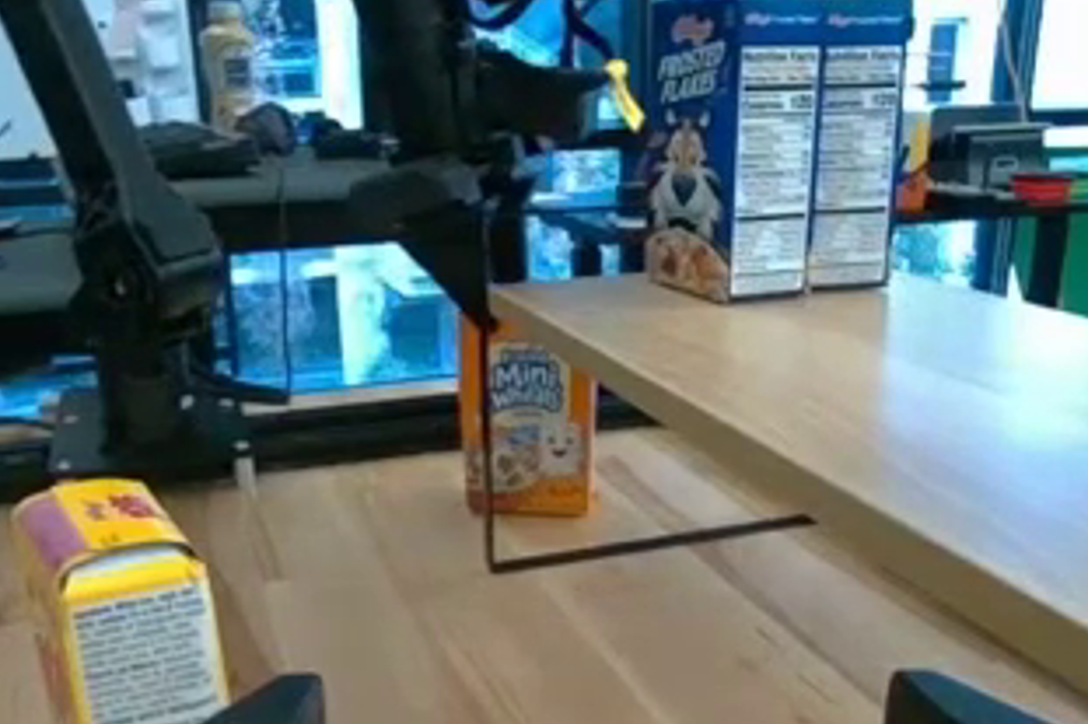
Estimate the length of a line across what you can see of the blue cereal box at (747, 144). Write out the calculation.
Actual span ~ 7.5 cm
Endpoints: (647, 138), (815, 149)
Apparent span = sqrt((815 - 647)**2 + (149 - 138)**2) = 168 px
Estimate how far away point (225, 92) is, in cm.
147.0
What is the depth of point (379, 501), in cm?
69.6
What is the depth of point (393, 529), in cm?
65.3
